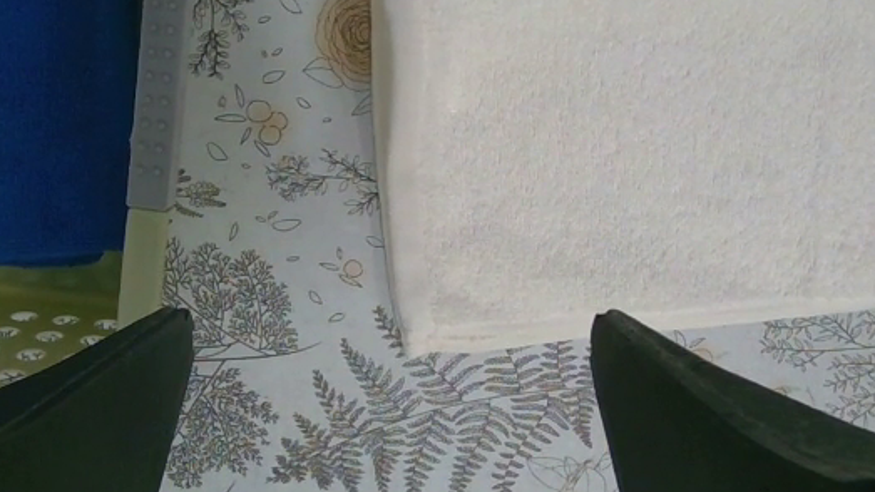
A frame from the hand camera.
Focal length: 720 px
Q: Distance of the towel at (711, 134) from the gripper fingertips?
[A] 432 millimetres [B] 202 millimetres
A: B
